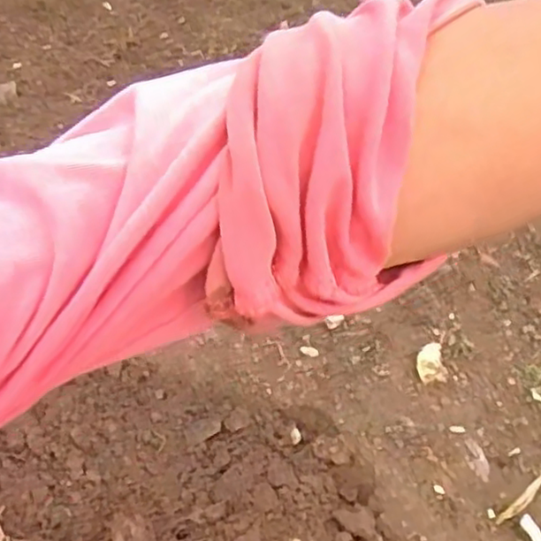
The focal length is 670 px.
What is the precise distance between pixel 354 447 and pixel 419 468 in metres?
0.143

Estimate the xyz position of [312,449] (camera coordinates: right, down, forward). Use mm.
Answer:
(93, 399, 1491)

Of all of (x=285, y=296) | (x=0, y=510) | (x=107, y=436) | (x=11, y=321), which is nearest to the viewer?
(x=11, y=321)

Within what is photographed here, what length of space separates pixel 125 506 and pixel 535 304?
1273 millimetres

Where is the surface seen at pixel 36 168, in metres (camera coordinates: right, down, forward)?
(-0.064, -0.028, 0.182)

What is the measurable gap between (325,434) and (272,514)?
0.273 meters

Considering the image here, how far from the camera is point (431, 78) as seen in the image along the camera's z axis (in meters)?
0.177

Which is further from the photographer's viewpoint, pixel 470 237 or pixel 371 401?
pixel 371 401

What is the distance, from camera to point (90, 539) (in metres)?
1.265

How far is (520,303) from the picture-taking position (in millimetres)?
1950

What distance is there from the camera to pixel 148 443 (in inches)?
57.36

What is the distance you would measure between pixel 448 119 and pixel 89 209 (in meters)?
0.098

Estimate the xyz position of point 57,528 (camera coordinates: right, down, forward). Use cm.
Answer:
(-41.6, 50.5, 126.9)

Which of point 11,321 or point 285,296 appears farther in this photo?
point 285,296

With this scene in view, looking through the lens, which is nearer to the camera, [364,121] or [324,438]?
[364,121]

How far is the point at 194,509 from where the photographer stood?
1.329 metres

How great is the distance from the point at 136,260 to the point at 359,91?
7.3cm

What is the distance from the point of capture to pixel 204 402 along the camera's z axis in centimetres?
159.7

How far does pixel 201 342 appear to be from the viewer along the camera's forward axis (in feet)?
5.687

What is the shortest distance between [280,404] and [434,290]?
61.0 cm

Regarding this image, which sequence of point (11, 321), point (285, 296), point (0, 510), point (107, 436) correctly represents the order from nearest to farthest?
point (11, 321) → point (285, 296) → point (0, 510) → point (107, 436)

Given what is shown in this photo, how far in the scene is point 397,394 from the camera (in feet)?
5.291

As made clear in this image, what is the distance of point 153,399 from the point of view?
160.8 cm
